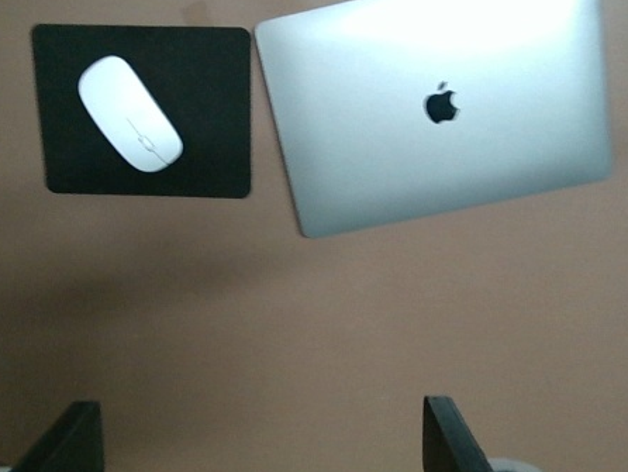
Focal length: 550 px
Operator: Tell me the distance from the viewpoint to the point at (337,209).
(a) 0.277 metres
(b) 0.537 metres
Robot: (b) 0.537 metres
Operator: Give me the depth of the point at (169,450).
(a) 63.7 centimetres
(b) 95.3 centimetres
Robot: (a) 63.7 centimetres
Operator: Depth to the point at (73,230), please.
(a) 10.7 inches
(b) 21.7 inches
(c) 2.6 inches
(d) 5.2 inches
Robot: (b) 21.7 inches
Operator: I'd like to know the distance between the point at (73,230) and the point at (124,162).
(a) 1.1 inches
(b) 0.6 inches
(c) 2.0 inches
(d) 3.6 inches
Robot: (d) 3.6 inches
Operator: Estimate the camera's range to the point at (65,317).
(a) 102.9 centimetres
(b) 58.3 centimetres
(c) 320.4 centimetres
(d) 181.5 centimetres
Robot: (b) 58.3 centimetres
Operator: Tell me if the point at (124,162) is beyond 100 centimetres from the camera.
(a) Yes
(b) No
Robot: (b) No
